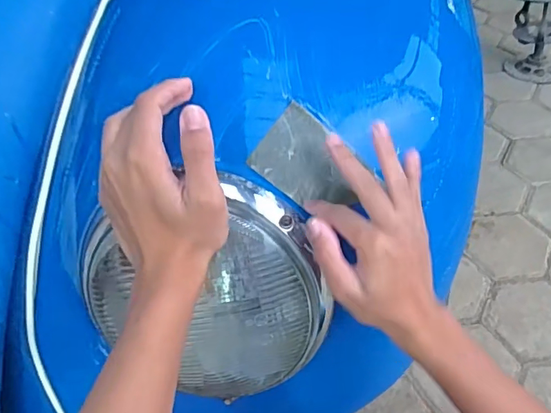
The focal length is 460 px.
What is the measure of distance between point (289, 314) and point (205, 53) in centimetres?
23.4

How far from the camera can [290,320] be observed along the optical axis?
420 millimetres

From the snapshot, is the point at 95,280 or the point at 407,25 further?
the point at 407,25

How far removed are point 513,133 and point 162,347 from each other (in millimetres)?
1303

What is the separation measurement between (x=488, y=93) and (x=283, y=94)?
4.318ft

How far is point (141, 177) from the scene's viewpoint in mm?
344

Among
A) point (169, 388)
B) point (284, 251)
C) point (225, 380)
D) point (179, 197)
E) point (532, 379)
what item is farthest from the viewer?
point (532, 379)

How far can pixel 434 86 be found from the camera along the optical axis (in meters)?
0.515

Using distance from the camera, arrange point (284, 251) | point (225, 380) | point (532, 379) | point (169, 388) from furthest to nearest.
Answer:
point (532, 379)
point (225, 380)
point (284, 251)
point (169, 388)

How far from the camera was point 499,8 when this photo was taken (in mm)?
2106

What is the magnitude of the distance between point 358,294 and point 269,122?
16.5 centimetres

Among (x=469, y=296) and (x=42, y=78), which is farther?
(x=469, y=296)

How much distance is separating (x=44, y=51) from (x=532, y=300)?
920 millimetres

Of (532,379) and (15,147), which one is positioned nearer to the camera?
(15,147)

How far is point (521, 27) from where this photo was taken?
1587 millimetres

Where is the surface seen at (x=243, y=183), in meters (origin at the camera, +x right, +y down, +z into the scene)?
(-0.023, -0.017, 0.404)

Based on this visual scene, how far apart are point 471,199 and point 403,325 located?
216mm

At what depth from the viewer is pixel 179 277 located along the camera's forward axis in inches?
13.40

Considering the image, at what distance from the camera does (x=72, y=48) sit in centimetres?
49.0

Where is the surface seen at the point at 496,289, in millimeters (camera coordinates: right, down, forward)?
(487, 181, 930)

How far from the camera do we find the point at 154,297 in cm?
33.0

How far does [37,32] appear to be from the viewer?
47.9cm

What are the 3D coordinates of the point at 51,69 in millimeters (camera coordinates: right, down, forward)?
(-193, -119, 480)
